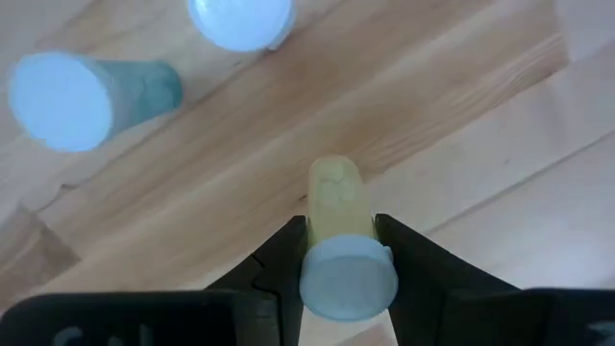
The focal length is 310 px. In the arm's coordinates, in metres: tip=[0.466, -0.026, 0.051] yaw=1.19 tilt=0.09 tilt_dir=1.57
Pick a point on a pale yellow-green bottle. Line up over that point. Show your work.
Pale yellow-green bottle: at (349, 277)
Where the gripper would land: (339, 230)
Error right in the image ~ -0.003 m
Error up in the image ~ 0.004 m
Image right, in the arm's axes = (cos(yaw), sin(yaw)) = (cos(1.19), sin(1.19)) = (0.372, 0.928)
Image up, in the arm's axes = (-sin(yaw), cos(yaw)) = (-0.928, 0.372)
Move = error right * image right + error up * image up = -0.003 * (0.372, 0.928) + 0.004 * (-0.928, 0.372) = (-0.005, -0.001) m
Target = tip + move = (0.466, -0.026) + (-0.005, -0.001) = (0.461, -0.027) m
Distance to move = sqrt((-0.005)**2 + (-0.001)**2) = 0.005 m
Lined up to begin with (within 0.02 m)? 0.005 < 0.02, so yes
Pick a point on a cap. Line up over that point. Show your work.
Cap: at (61, 102)
Where the gripper would land: (339, 230)
Error right in the image ~ -0.080 m
Error up in the image ~ 0.046 m
Image right, in the arm's axes = (cos(yaw), sin(yaw)) = (cos(1.19), sin(1.19)) = (0.372, 0.928)
Image up, in the arm's axes = (-sin(yaw), cos(yaw)) = (-0.928, 0.372)
Move = error right * image right + error up * image up = -0.080 * (0.372, 0.928) + 0.046 * (-0.928, 0.372) = (-0.072, -0.057) m
Target = tip + move = (0.466, -0.026) + (-0.072, -0.057) = (0.394, -0.083) m
Distance to move = sqrt((-0.072)**2 + (-0.057)**2) = 0.092 m
Lined up to begin with (within 0.02 m)? 0.092 >= 0.02, so no
